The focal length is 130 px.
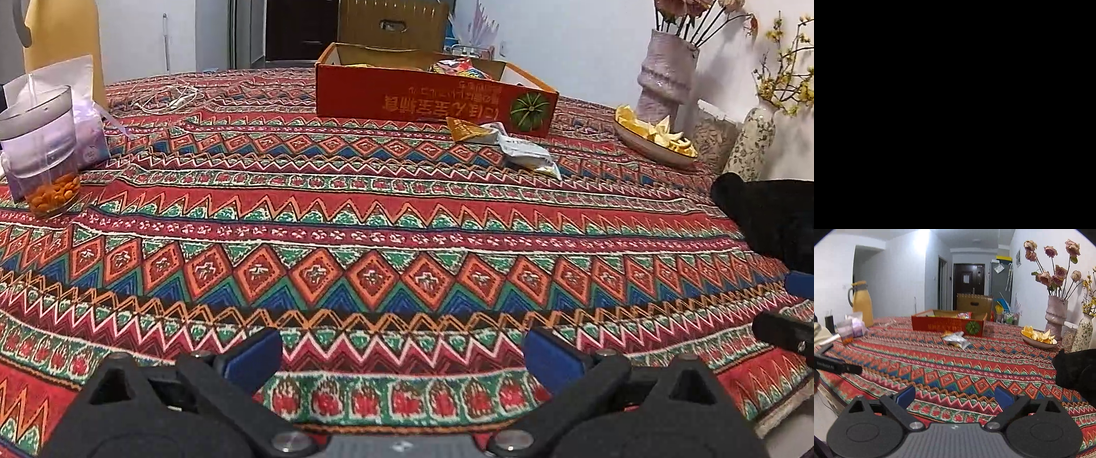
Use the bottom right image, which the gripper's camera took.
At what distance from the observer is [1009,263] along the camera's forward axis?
2319 millimetres

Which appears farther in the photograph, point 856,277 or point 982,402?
point 856,277

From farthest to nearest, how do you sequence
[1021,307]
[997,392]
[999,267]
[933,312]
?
[999,267]
[1021,307]
[933,312]
[997,392]

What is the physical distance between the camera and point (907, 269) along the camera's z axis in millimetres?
2481

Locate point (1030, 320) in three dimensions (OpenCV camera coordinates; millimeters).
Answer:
(880, -424, 1331)

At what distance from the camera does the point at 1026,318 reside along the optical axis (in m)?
1.48

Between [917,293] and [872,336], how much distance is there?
2653mm

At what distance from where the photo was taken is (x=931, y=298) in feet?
10.34

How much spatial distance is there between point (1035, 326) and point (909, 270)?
2.91 m

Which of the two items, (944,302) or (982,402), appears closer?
(982,402)

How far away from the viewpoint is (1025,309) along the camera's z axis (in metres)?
1.51

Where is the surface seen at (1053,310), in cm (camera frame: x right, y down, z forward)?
(50.8, -23.7, 50.8)

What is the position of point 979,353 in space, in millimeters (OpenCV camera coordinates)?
(68, -8, 380)

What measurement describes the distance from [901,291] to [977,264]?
2.92m

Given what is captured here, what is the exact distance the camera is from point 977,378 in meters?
0.27

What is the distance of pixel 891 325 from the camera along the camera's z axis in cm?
67.8

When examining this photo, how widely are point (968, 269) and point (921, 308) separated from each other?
2654 millimetres

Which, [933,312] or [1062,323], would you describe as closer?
[1062,323]

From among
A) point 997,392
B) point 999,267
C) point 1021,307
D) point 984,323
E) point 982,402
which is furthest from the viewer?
point 999,267

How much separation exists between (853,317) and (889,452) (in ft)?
2.45

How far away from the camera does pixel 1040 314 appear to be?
1004 millimetres

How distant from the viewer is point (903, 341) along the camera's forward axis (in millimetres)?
455
